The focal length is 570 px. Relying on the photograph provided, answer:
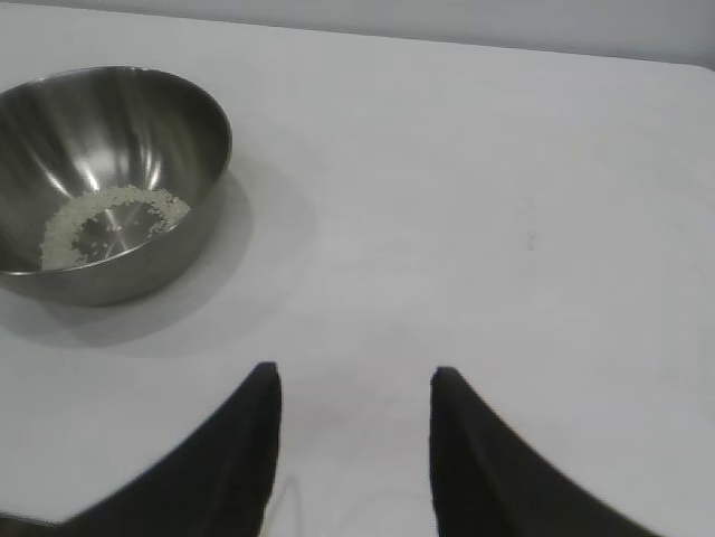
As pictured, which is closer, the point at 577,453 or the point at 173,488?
the point at 173,488

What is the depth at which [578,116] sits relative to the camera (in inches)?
20.52

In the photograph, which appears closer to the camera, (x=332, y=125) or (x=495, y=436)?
(x=495, y=436)

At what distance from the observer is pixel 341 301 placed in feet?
1.259

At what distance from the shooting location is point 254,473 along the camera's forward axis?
0.305 ft

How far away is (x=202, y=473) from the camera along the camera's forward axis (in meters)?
0.078

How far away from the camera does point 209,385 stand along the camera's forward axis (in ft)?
1.122

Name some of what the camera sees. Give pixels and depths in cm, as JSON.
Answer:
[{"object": "rice", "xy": [69, 229], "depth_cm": 41.3}]

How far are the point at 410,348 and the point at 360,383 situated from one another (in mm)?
40

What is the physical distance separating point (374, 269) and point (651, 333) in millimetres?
184

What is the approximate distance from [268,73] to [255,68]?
0.054ft

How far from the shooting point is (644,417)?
333mm

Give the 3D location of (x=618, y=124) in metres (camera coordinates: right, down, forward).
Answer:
(0.229, -0.117, 0.514)

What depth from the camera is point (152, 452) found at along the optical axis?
0.316 m

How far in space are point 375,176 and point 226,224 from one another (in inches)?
4.95

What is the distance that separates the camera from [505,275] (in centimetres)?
40.0

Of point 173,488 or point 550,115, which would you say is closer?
point 173,488

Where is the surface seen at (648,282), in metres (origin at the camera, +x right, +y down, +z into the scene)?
(0.198, 0.018, 0.398)
